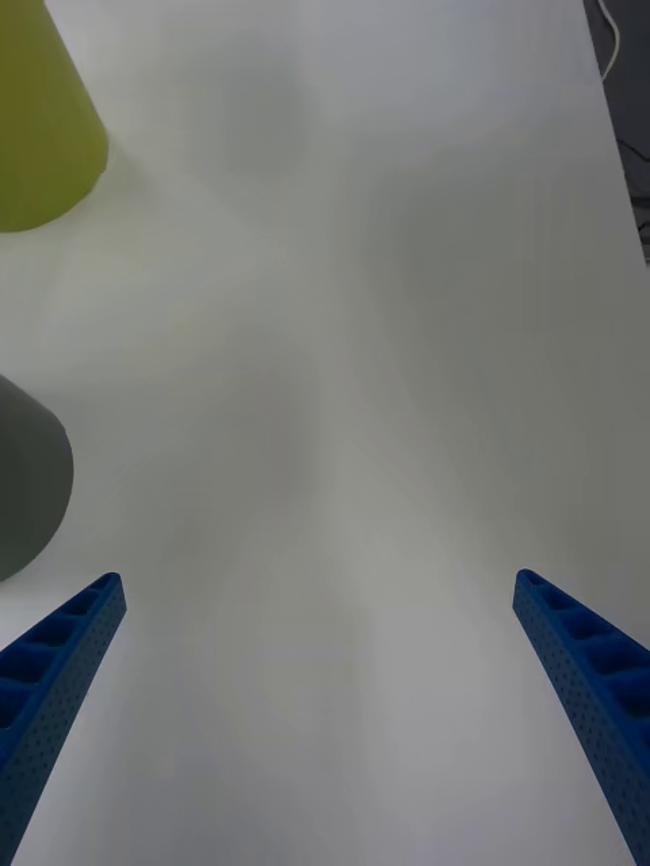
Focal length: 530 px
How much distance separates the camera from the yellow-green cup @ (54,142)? 43.1 centimeters.
